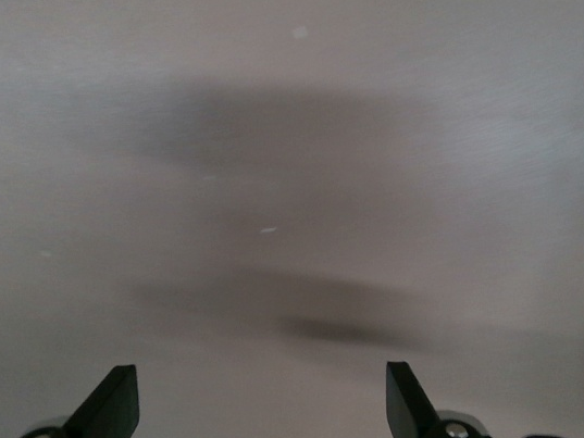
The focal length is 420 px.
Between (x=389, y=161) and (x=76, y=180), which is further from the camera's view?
(x=76, y=180)

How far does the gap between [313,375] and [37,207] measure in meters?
0.17

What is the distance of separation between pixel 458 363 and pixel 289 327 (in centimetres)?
7.9

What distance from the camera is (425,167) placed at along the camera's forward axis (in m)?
0.18

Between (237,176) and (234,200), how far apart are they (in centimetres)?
1.1

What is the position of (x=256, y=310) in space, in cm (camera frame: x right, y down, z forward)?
(-1.7, 4.4, 20.5)

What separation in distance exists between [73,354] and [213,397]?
8.4 centimetres

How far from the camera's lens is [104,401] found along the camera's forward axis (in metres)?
0.12

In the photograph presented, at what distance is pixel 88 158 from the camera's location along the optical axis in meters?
0.21

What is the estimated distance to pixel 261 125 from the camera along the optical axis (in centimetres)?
18.7

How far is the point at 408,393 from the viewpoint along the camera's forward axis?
0.403 feet

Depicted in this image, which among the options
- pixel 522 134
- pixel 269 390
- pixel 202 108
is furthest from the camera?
pixel 269 390

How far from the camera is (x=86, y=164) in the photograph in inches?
8.16

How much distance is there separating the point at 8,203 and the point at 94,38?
100mm

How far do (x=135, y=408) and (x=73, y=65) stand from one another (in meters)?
0.16

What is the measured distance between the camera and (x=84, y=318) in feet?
0.74

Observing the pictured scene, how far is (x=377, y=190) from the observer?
7.18 inches

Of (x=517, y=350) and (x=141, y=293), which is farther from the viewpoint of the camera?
(x=141, y=293)

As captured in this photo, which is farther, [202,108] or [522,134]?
[202,108]

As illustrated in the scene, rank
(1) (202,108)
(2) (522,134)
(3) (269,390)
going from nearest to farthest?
(2) (522,134), (1) (202,108), (3) (269,390)

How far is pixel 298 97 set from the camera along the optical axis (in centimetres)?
18.1

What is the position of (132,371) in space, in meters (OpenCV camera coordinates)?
(-0.055, 0.052, 0.144)

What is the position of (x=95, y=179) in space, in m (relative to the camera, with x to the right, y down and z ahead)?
(-0.098, -0.020, 0.208)
